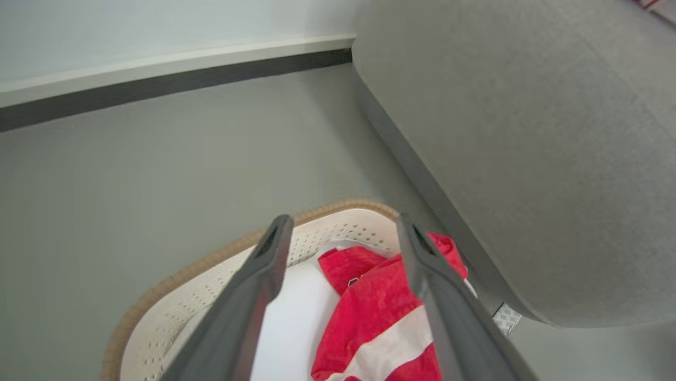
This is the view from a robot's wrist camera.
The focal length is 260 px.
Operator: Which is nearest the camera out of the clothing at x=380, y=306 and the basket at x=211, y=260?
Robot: The basket.
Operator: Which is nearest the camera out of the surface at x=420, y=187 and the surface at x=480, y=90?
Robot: The surface at x=480, y=90.
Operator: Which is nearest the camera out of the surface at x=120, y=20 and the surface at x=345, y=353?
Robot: The surface at x=345, y=353.
